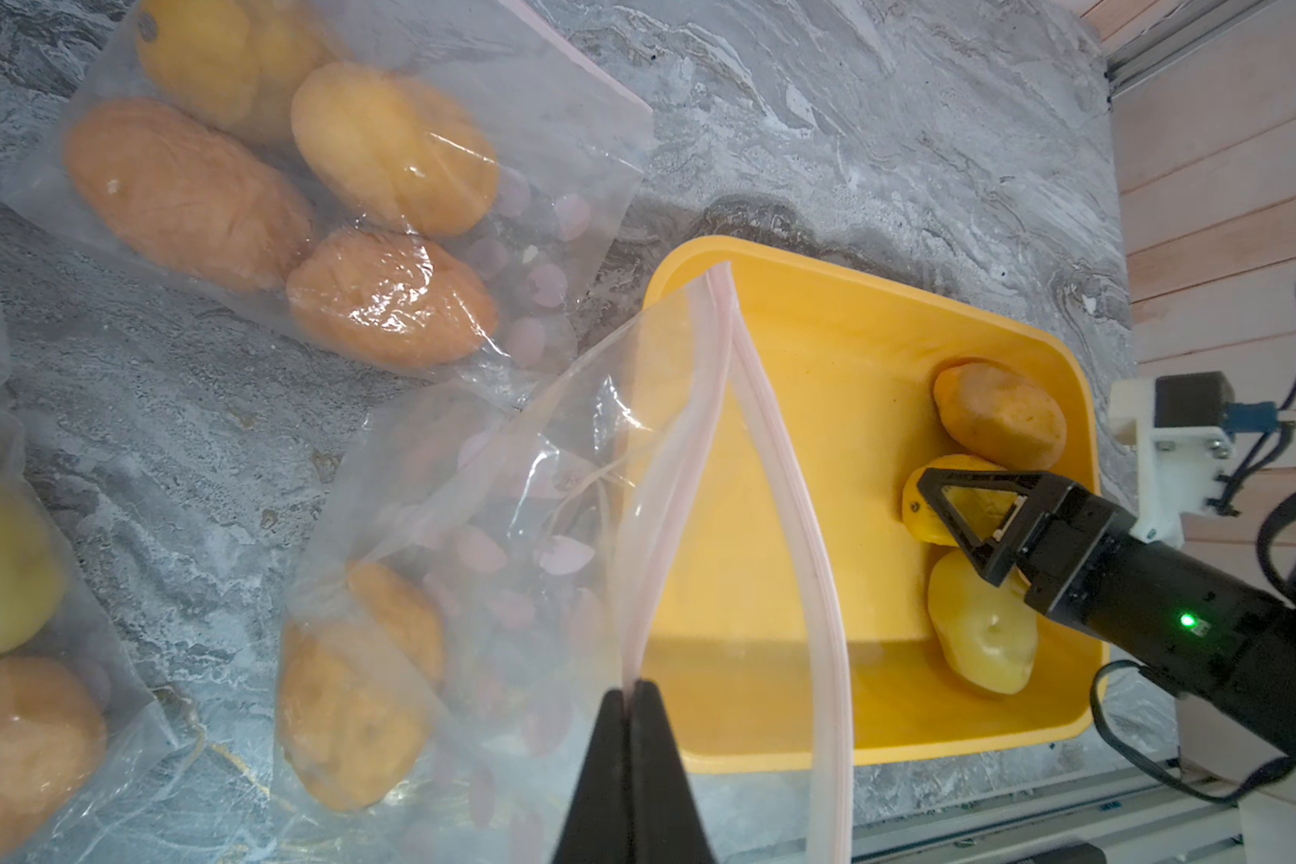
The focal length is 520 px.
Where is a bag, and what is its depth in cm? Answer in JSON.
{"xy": [335, 144], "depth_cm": 20.4}
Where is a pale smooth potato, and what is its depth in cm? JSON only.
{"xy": [207, 211], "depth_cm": 20.2}
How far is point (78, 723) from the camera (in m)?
0.189
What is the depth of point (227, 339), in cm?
24.7
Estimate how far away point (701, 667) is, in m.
0.305
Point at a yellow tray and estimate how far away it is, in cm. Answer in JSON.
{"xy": [855, 338], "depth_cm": 36.7}
